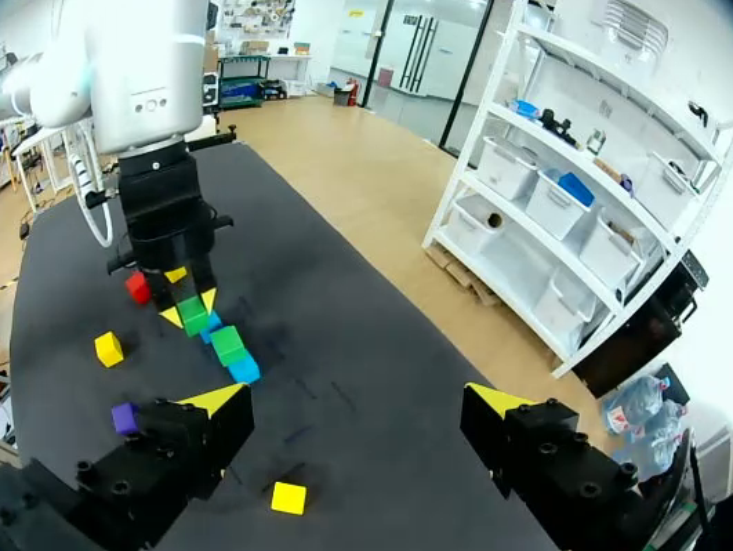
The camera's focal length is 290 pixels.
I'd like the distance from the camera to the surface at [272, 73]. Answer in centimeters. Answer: 292.0 cm from the camera.
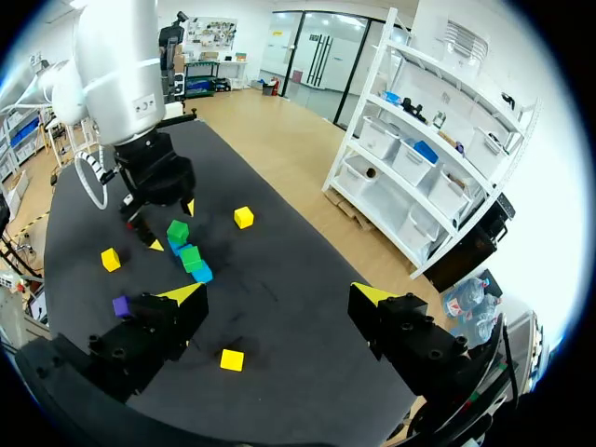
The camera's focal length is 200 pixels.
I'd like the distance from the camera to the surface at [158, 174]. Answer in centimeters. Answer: 19.9 cm from the camera.
